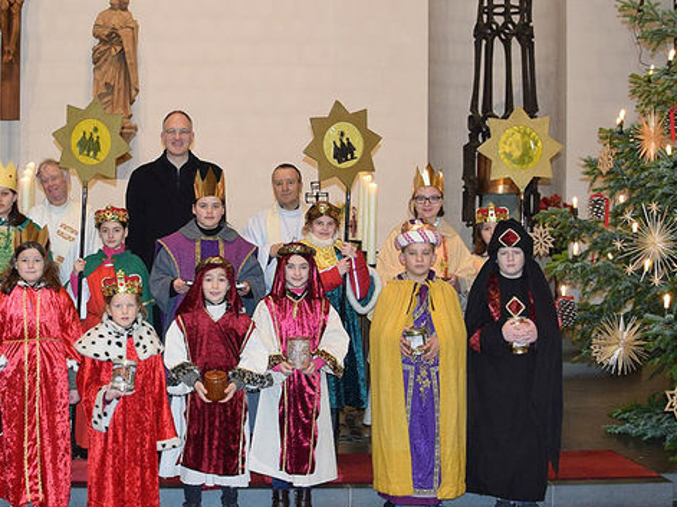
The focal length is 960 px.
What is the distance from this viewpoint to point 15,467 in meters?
4.77

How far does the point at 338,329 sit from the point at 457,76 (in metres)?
7.24

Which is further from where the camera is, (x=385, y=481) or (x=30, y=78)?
(x=30, y=78)

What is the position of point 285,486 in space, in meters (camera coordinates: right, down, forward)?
(-0.28, 1.22, 5.07)

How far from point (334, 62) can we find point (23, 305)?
258 inches

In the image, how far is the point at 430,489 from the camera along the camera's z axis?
16.8ft

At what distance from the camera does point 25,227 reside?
5.21m

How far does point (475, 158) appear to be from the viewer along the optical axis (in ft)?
34.8

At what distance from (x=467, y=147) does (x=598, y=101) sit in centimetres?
180

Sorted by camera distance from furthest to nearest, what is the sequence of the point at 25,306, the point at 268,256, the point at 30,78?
the point at 30,78, the point at 268,256, the point at 25,306

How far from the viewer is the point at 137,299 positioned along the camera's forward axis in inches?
187

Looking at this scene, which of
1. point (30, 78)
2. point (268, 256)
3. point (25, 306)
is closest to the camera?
point (25, 306)

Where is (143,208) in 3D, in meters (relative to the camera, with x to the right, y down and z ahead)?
(-1.31, -0.30, 6.32)

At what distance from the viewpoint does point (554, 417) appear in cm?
527

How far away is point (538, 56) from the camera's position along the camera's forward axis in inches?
461

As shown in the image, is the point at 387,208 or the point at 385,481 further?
the point at 387,208

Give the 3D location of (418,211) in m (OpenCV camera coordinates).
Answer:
(0.47, -0.25, 5.82)

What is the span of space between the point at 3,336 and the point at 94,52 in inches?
231

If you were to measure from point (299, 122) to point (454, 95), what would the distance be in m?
2.18

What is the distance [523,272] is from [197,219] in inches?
71.2

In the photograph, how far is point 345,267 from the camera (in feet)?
18.1

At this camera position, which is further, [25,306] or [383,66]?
[383,66]

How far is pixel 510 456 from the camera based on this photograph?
517 cm
